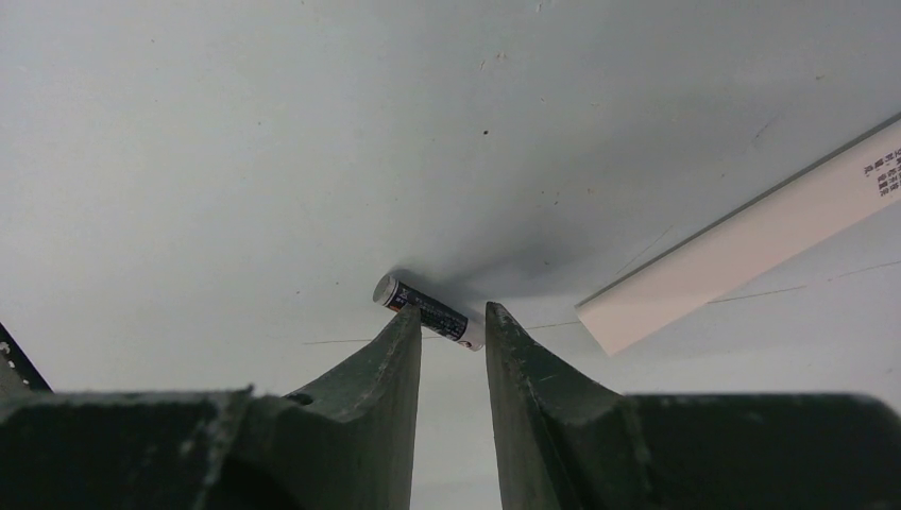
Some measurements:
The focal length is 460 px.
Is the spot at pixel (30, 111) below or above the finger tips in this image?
Above.

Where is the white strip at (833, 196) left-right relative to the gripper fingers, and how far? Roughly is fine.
13 centimetres to the right.

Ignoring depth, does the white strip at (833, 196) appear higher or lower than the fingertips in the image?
Higher.

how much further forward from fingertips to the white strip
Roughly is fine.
3 centimetres.

